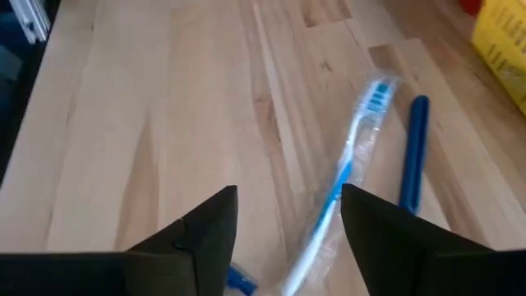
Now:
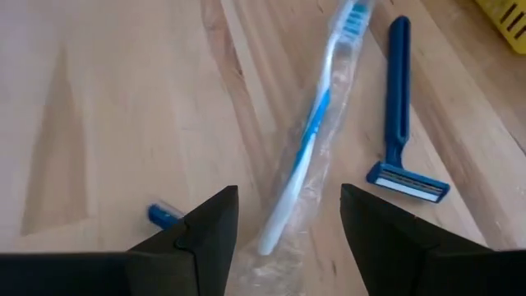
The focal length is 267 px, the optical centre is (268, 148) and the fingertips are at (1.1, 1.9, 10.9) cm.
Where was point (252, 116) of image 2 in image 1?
[286, 178]
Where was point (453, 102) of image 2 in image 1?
[467, 176]
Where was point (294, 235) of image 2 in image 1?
[313, 289]
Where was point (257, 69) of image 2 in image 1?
[293, 137]
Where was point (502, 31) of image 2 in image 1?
[523, 110]
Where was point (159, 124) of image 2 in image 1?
[213, 180]
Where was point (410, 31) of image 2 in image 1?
[429, 109]
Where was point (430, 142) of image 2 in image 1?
[442, 215]
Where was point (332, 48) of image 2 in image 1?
[356, 124]
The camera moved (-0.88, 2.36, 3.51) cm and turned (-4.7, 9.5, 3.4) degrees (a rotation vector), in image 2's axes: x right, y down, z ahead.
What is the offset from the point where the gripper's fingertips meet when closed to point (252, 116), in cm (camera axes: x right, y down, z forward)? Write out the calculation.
Match in image 1: (286, 178)
Lens distortion: small
Without the rotation = (286, 178) rotated by (4.7, -9.5, -3.4) degrees = (243, 156)
Disparity in y = 156 - 116 = 40 px
Pixels from centre = 156 - 148 = 8 px
Depth = (focal length * move down - pixels from centre * move ahead) / disparity = (267 * 2.36 - 8 * 3.51) / 40 = (630.12 - 28.08) / 40 = 602.04 / 40 = 15.1 cm
Right of the camera = (x - centre x) * depth / focal length = (252 - 268) * 15.1 / 267 = -0.9 cm
Down from the camera = (y - centre y) * depth / focal length = (116 - 148) * 15.1 / 267 = -1.8 cm
Offset = (right, down, depth) - fingertips = (-0.9, -1.8, 15.1) - (1.1, 1.9, 10.9) = (-2.0, -3.7, 4.2) cm
Would closing now pinch that exact spot? no
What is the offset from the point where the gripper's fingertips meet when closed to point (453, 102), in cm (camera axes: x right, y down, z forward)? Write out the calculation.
Match in image 1: (467, 176)
Lens distortion: small
Without the rotation = (467, 176) rotated by (4.7, -9.5, -3.4) degrees = (405, 143)
Disparity in x = 405 - 453 = -48 px
Pixels from centre = 405 - 268 = 137 px
Depth = (focal length * move right - pixels from centre * move ahead) / disparity = (267 * (-0.88) - 137 * 3.51) / (-48) = (-234.96 - 480.87) / (-48) = -715.83 / (-48) = 14.9 cm
Right of the camera = (x - centre x) * depth / focal length = (453 - 268) * 14.9 / 267 = 10.3 cm
Down from the camera = (y - centre y) * depth / focal length = (102 - 148) * 14.9 / 267 = -2.6 cm
Offset = (right, down, depth) - fingertips = (10.3, -2.6, 14.9) - (1.1, 1.9, 10.9) = (9.2, -4.5, 4.0) cm
Would closing now pinch that exact spot? no
